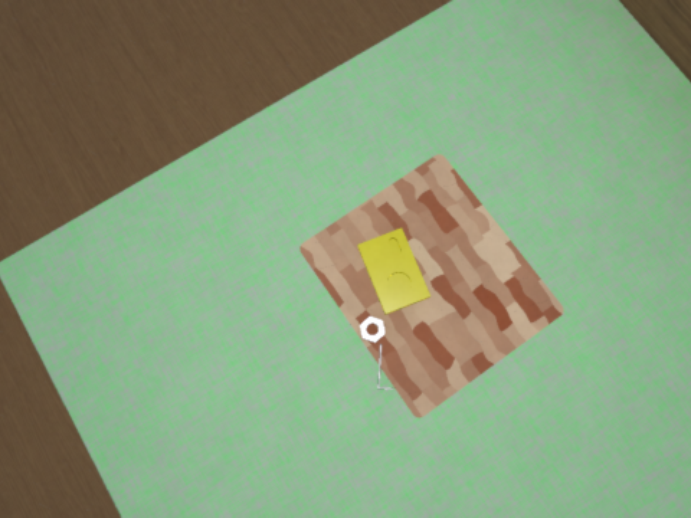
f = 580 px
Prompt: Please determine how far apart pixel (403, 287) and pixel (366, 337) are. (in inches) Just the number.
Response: 3.8

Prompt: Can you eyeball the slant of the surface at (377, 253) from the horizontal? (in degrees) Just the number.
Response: 0

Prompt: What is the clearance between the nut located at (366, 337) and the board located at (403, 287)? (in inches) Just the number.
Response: 0.5

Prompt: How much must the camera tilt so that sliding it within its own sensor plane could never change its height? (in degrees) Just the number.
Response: 14

